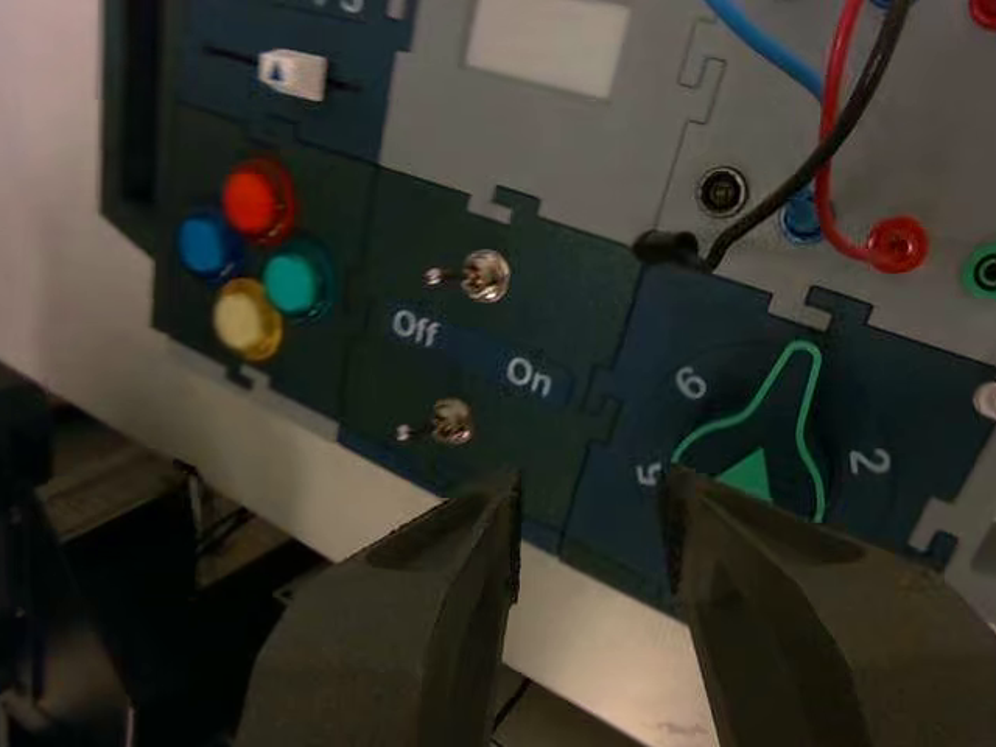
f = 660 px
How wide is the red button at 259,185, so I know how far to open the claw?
about 0.027 meters
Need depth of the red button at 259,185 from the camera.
about 0.238 meters
